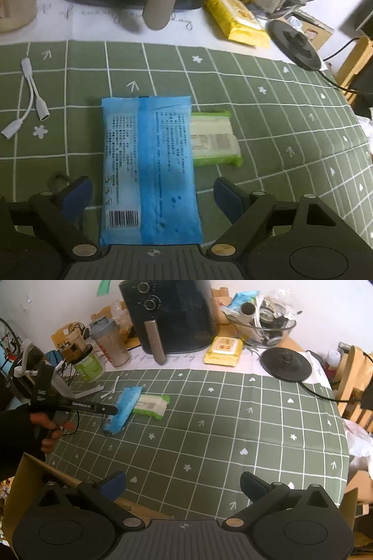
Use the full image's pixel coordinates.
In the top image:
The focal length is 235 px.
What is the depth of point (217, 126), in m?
0.23
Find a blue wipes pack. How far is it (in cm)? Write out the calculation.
Location: (151, 165)
Opposite edges: (103, 171), (193, 170)
Size in pixels = √((193 − 103)² + (171 − 170)²) = 90 px
True size ≈ 7.1 cm
Depth = focal length × true size ÷ size in pixels = 235 × 7.1 ÷ 90 = 18.5 cm
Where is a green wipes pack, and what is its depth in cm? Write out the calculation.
Location: (215, 138)
Opposite edges: (215, 112), (215, 165)
Size in pixels = 165 − 112 = 53 px
True size ≈ 5.3 cm
Depth = focal length × true size ÷ size in pixels = 235 × 5.3 ÷ 53 = 23.5 cm
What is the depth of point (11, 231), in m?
0.06
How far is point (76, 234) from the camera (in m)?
0.07
